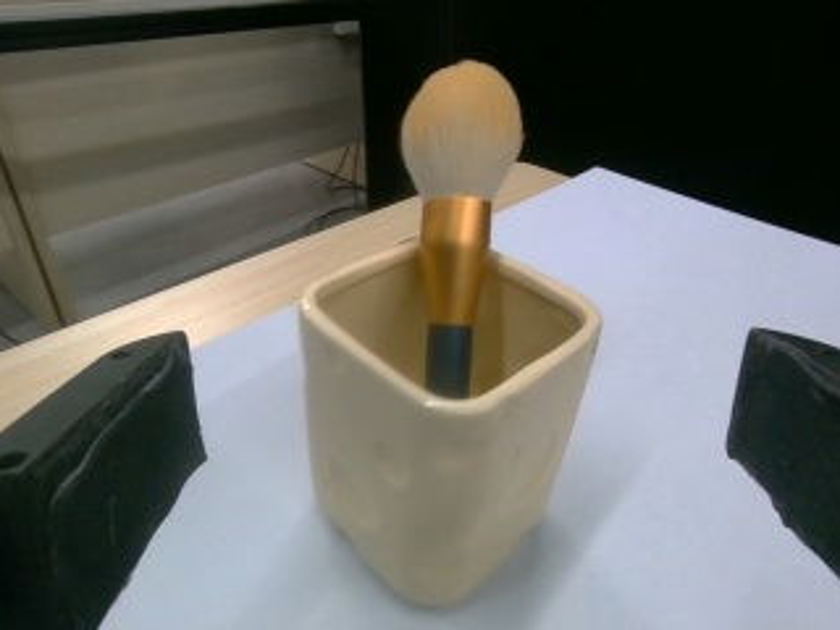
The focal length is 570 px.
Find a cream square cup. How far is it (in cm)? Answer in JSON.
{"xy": [434, 465], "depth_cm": 16.3}
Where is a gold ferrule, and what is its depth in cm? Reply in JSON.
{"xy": [455, 216], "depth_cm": 20.1}
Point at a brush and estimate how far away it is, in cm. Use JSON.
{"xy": [460, 127], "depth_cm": 19.1}
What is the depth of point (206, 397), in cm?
30.0
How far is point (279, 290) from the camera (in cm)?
42.5
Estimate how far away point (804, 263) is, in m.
0.456
